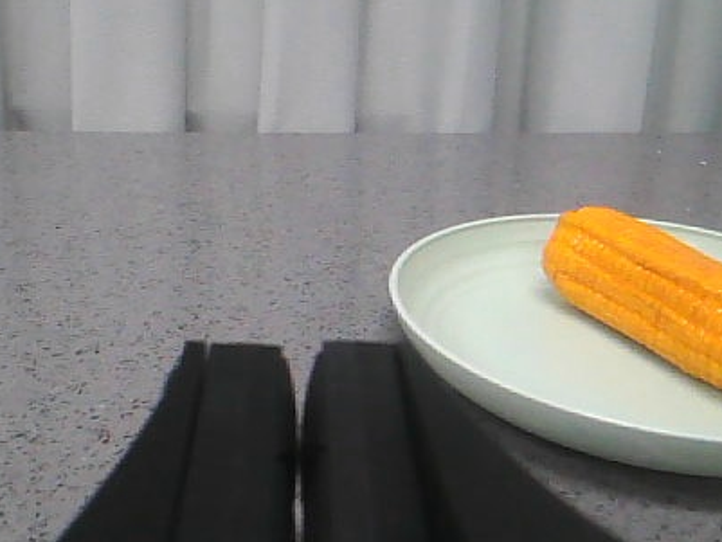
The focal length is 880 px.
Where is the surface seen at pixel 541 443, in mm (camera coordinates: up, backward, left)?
(-57, -306, -59)

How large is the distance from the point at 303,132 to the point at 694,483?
481 mm

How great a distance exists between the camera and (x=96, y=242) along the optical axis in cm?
46.8

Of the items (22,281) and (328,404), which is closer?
(328,404)

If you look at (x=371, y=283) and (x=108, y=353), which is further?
(x=371, y=283)

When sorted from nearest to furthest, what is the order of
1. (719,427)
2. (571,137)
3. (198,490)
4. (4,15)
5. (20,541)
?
(198,490) → (20,541) → (719,427) → (4,15) → (571,137)

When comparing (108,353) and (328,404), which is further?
(108,353)

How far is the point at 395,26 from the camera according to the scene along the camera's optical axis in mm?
698

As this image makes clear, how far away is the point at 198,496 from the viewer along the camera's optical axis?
8.4 centimetres

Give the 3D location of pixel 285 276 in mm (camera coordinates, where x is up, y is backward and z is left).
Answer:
(-3, -433, 37)

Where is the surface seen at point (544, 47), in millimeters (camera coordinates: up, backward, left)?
(179, -709, -147)

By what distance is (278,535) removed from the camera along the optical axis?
0.081 meters

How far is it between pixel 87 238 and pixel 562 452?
0.282m

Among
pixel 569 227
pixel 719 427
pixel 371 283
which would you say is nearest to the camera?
pixel 719 427

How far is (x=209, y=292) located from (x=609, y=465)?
0.195 meters

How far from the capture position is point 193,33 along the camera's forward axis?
686 mm

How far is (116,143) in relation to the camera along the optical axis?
2.184 ft

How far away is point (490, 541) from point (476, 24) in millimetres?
656

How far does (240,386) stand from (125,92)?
0.621 m

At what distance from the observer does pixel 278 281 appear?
1.397 ft

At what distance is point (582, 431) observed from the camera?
0.278m

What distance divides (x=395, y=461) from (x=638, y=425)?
0.192 m

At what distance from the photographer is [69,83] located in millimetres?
686
